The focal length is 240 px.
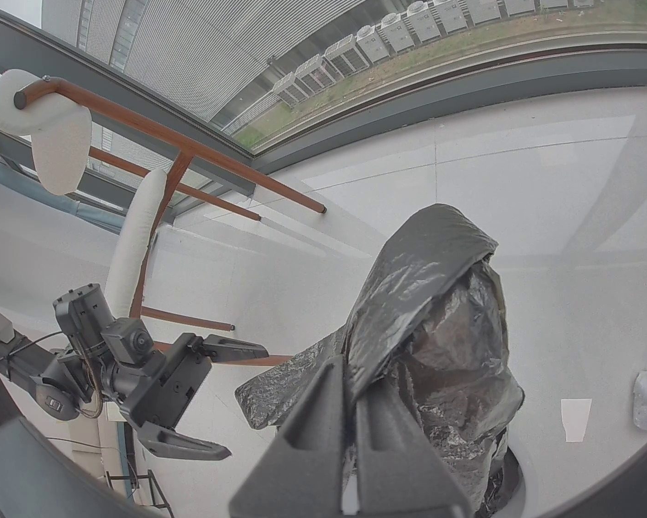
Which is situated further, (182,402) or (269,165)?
(269,165)

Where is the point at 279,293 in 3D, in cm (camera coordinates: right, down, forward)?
(-13.5, 10.5, 71.3)

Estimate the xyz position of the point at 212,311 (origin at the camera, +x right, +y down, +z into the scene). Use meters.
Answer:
(-0.497, 0.236, 1.006)

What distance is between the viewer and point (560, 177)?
0.272m

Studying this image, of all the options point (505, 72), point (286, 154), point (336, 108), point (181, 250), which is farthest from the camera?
point (181, 250)

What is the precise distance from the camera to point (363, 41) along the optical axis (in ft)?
1.275

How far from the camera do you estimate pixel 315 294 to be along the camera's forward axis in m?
0.612

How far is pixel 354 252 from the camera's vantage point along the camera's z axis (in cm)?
55.5

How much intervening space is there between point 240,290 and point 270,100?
2.179ft

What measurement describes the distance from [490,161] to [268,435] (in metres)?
0.920

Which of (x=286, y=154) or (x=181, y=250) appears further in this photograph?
(x=181, y=250)

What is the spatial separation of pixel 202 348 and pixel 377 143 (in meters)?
0.597

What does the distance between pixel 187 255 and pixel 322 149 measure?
1165mm

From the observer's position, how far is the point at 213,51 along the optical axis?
1.534ft

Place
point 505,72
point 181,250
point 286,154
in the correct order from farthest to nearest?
point 181,250, point 286,154, point 505,72

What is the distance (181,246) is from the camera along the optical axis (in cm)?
156.4

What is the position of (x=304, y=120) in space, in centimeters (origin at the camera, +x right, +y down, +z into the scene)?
(-6.9, -44.9, 69.2)

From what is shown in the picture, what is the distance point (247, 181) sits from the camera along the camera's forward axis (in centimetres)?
95.3

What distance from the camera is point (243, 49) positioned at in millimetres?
458

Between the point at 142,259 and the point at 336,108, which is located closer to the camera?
the point at 142,259

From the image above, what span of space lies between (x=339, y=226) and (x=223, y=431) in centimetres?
88.9

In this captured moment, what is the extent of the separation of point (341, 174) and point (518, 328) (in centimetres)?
56.3

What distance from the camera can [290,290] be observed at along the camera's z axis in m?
0.682
